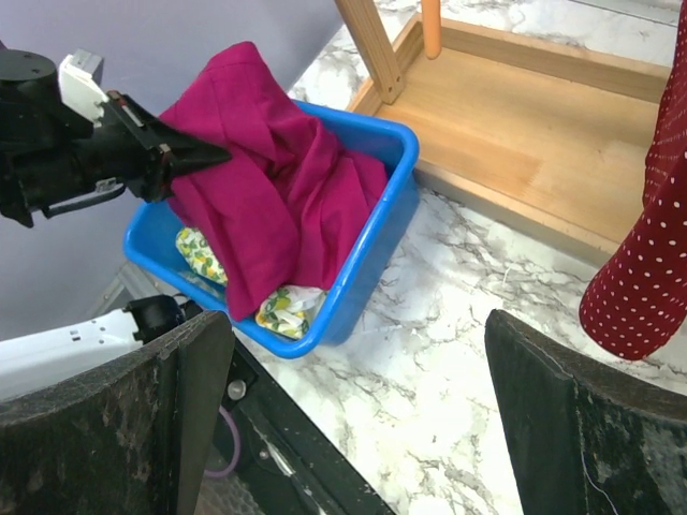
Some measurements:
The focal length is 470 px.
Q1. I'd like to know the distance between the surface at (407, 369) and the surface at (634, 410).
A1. 53.3 centimeters

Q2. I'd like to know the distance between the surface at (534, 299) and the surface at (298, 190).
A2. 31.0 centimeters

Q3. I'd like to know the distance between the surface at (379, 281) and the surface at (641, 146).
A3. 36.7 centimeters

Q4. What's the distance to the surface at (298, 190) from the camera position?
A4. 56.3 centimeters

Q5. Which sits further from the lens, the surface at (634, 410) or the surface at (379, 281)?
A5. the surface at (379, 281)

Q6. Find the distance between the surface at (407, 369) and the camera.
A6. 58.3 centimeters

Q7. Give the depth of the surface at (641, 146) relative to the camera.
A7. 54.2 centimeters

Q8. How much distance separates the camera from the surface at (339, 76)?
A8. 82.1 centimeters

